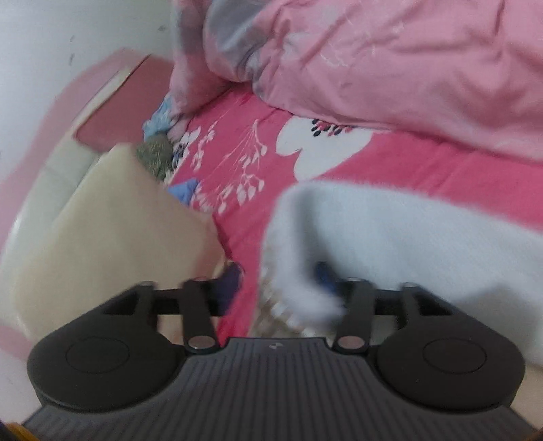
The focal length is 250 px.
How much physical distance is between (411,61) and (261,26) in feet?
0.919

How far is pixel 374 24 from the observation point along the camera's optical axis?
0.201 meters

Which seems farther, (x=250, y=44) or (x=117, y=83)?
(x=117, y=83)

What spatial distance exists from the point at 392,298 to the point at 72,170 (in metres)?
1.094

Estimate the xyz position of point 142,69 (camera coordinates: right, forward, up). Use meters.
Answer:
(-0.660, 0.973, 0.702)

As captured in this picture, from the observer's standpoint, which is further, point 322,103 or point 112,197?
point 322,103

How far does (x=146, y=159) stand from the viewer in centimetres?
68.6

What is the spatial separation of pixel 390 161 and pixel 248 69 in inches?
14.40

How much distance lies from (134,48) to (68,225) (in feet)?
4.671

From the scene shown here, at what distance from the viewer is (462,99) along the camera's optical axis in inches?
5.70

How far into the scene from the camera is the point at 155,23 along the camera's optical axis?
117.0 cm

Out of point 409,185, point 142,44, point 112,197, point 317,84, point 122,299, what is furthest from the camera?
point 142,44

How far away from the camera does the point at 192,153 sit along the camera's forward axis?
0.605m

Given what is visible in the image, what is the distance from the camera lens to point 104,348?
44 millimetres

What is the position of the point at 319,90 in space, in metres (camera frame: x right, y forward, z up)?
(0.054, 0.288, 0.151)

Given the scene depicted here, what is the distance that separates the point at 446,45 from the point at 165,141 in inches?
30.55

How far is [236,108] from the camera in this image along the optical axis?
563 mm

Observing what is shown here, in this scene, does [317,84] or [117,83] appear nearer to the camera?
[317,84]

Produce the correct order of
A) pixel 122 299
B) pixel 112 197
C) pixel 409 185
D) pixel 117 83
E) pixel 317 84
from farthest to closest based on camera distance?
pixel 117 83 → pixel 317 84 → pixel 112 197 → pixel 409 185 → pixel 122 299

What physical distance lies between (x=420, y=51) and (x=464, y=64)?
0.047 m

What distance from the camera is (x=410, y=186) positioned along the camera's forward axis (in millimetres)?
190

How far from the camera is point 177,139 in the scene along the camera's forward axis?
773 mm

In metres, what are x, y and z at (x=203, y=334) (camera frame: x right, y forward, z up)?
(-0.020, 0.062, -0.034)
